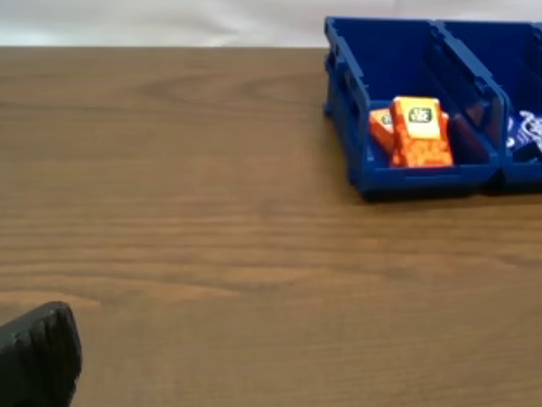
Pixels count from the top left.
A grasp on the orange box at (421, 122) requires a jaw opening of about 4 cm.
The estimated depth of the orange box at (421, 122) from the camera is 41 cm.
